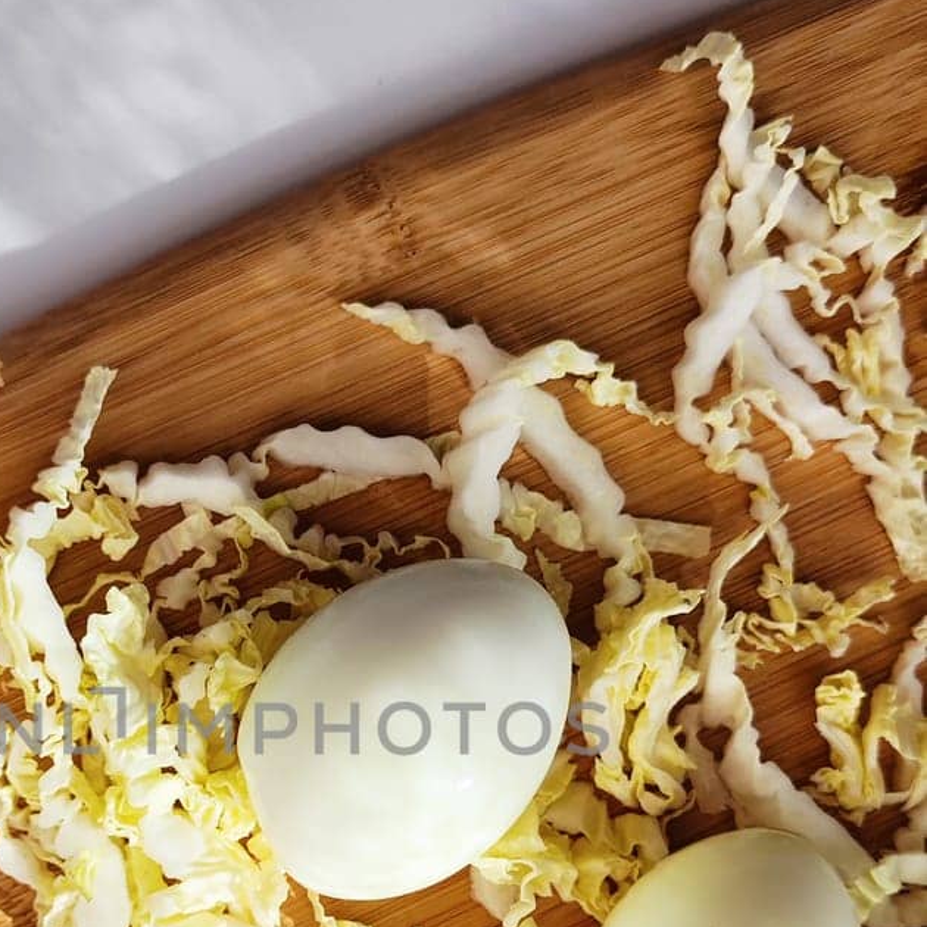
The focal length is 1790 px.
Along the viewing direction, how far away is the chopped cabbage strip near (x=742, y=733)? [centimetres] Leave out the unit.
27.8
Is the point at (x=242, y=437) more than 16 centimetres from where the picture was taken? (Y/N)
Y
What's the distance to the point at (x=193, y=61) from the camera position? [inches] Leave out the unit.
11.4
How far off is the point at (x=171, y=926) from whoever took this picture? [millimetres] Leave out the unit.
276
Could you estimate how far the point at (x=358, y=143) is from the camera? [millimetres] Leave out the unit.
293
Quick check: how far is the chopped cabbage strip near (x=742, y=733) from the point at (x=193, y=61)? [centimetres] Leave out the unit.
13.9
